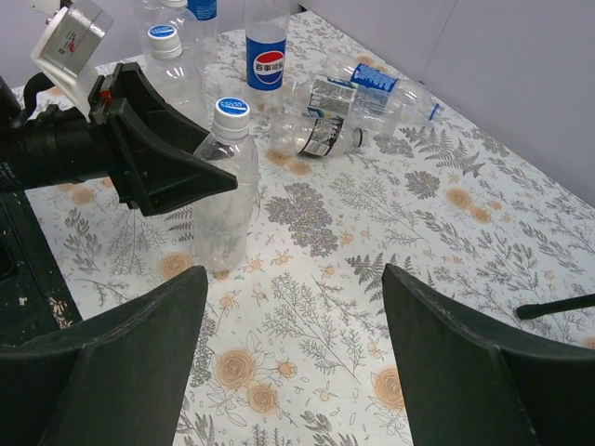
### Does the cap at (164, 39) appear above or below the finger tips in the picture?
Above.

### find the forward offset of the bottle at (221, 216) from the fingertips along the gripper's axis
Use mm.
157

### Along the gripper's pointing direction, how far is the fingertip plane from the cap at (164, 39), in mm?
296

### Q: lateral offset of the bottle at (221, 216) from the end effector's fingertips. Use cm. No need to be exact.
left: 7

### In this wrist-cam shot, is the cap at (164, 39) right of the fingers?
No.

